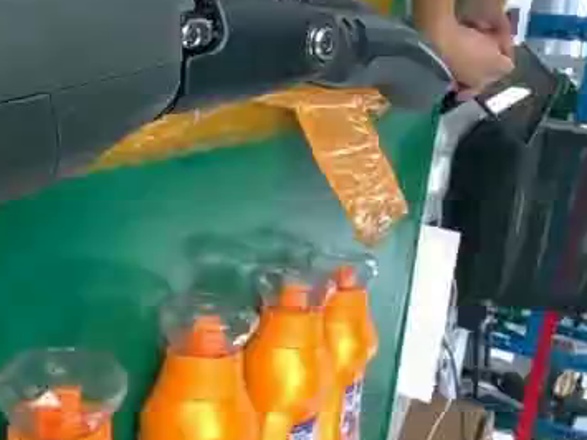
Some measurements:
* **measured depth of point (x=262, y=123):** 53.6 cm
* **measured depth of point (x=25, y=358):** 35.4 cm
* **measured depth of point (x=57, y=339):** 38.1 cm
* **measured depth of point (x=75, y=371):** 36.2 cm
